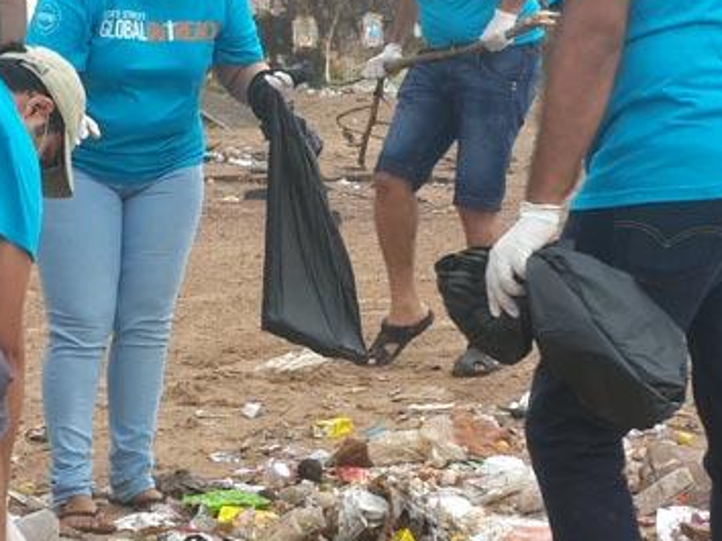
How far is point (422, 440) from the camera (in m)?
4.734
